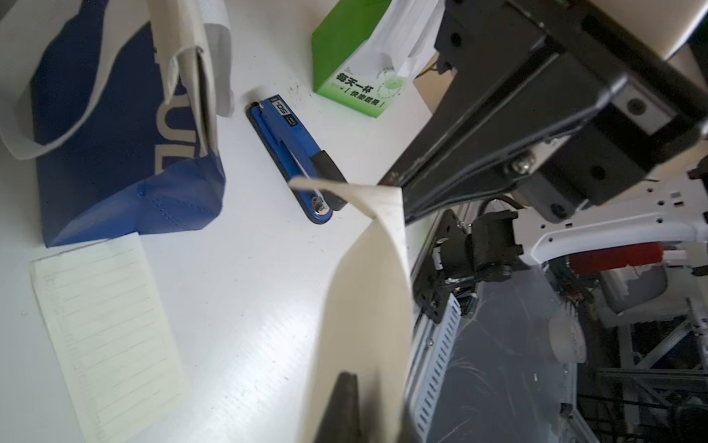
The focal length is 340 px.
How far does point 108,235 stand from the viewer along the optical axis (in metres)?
0.276

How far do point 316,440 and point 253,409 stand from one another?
29.4cm

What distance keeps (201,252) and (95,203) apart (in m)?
0.137

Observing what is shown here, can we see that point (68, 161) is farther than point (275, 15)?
No

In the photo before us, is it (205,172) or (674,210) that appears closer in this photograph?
(205,172)

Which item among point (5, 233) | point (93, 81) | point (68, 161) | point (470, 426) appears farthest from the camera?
point (470, 426)

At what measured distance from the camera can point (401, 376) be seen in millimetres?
82

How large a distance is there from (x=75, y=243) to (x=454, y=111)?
0.955 feet

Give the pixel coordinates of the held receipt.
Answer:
[367, 295]

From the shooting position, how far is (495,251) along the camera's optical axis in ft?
1.562

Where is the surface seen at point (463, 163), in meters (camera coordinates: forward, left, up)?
(0.125, -0.042, 0.021)

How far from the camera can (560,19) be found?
0.403 feet

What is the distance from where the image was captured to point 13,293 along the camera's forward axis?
0.244m

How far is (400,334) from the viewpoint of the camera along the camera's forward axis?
87mm

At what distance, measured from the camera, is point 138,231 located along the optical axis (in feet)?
0.945

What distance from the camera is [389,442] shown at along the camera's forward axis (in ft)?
0.233

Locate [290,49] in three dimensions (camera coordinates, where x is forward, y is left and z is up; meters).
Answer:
(0.460, 0.087, 0.225)

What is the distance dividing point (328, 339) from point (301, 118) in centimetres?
37.8
